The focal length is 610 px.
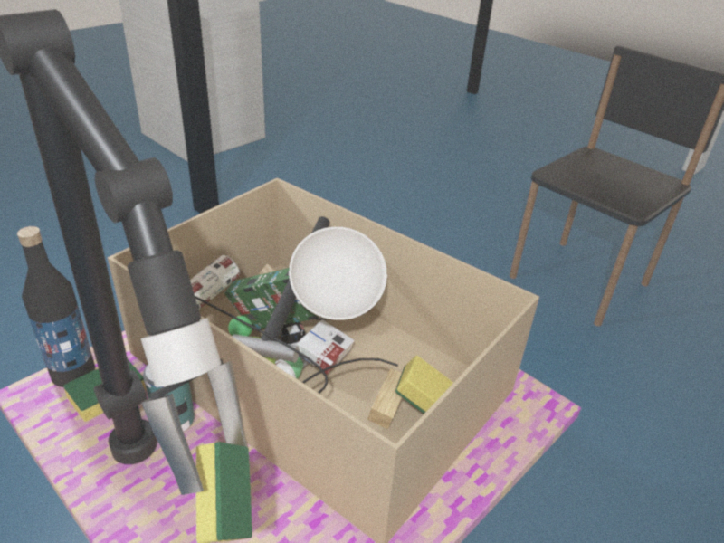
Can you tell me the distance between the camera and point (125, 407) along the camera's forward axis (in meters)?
0.890

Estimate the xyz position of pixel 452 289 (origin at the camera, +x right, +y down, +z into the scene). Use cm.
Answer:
(16.3, 3.2, 110.3)

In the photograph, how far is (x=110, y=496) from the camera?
90.8cm

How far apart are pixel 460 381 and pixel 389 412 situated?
20.4 centimetres

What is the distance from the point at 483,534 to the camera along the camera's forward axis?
5.086ft

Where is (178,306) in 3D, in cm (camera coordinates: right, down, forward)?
(-18.0, 3.4, 59.7)

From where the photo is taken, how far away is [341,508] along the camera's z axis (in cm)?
89.1

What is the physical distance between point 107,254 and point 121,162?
202.0cm

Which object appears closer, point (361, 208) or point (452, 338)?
point (452, 338)

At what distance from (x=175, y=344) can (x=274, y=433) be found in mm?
382

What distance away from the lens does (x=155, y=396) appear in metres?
0.563

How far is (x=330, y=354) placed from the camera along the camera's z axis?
109.6 centimetres

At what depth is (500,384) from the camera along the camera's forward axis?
1.029m

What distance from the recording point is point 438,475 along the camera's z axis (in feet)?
3.096

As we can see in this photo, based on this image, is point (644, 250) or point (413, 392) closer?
point (413, 392)

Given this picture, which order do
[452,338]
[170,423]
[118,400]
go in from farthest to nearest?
[452,338] > [118,400] > [170,423]

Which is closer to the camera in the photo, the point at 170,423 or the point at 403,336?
the point at 170,423

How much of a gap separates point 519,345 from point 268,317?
0.463m

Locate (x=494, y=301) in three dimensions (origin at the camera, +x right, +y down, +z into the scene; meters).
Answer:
(0.229, 0.052, 1.053)

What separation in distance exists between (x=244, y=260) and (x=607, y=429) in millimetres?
1245

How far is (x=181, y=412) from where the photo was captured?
3.218 feet

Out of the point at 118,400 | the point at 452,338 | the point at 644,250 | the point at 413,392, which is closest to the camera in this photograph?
the point at 118,400

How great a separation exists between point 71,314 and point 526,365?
1.496m
